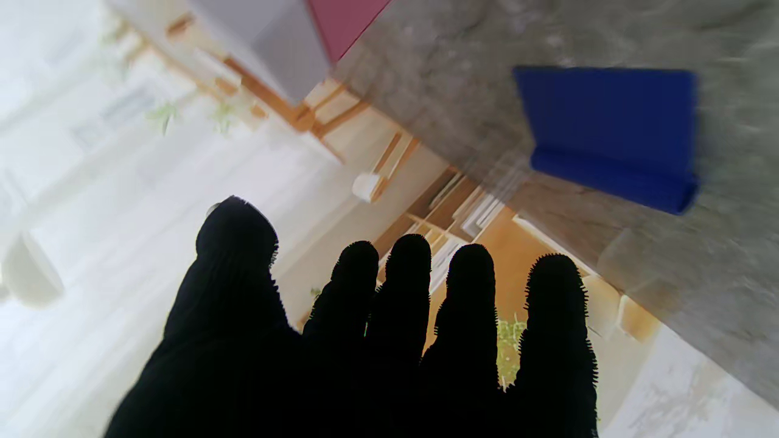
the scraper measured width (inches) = 4.2
